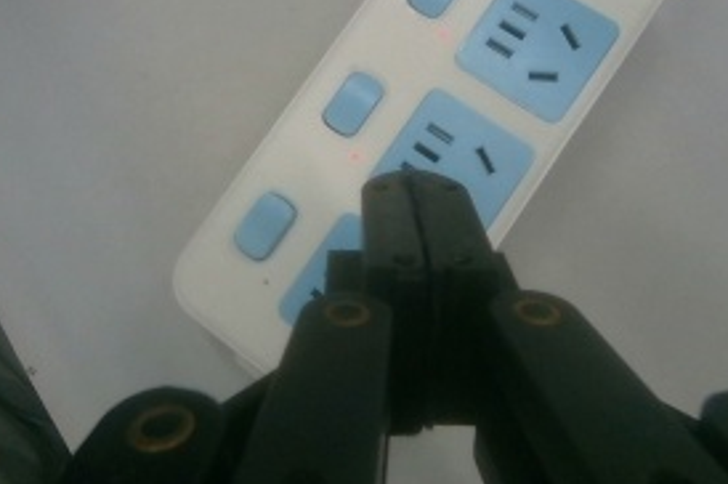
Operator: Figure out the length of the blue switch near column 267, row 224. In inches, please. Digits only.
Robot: 0.7
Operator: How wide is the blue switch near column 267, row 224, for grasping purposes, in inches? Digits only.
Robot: 0.5
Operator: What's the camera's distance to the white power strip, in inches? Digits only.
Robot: 6.3
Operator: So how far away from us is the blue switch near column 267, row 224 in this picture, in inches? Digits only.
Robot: 6.2
